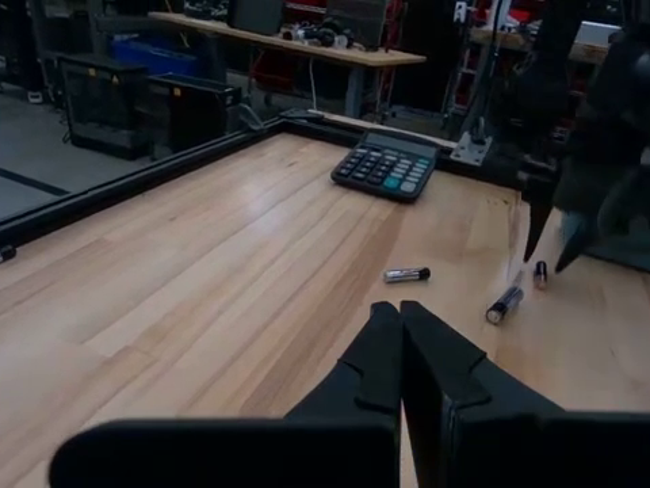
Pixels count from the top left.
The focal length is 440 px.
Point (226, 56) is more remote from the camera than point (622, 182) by 123.8 inches.
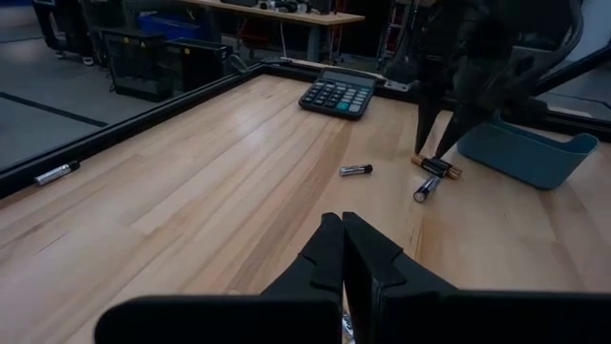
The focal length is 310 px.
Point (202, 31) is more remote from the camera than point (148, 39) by 25.8 inches.
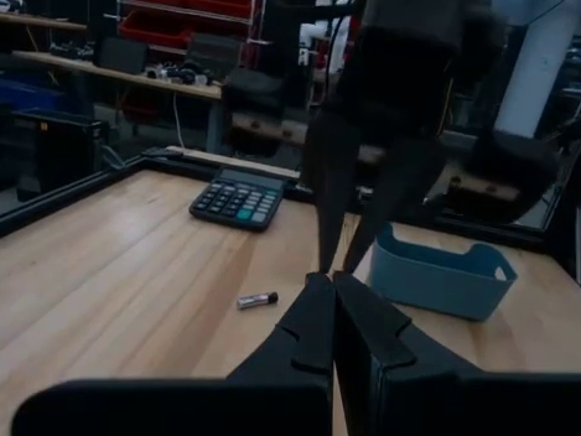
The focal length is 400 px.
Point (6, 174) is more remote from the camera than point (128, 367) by 87.8 inches.
